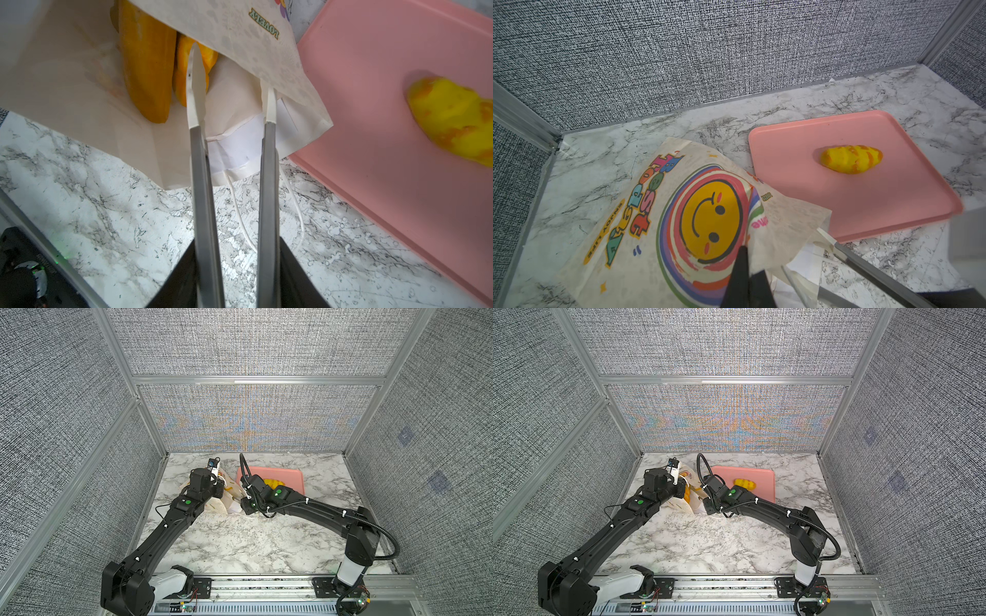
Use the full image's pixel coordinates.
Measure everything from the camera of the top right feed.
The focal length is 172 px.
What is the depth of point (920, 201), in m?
0.35
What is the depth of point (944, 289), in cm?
27.4
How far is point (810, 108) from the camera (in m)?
0.48
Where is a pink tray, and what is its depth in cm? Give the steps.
Location: (800, 149)
Endpoints: (843, 114), (868, 237)
Apparent size = √((868 − 843)² + (237 − 114)²) = 126 px
True size ≈ 28.6 cm
Depth = focal length × true size / apparent size = 172 × 28.6 / 126 = 39.0 cm
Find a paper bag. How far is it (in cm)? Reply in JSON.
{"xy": [680, 213], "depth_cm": 15.3}
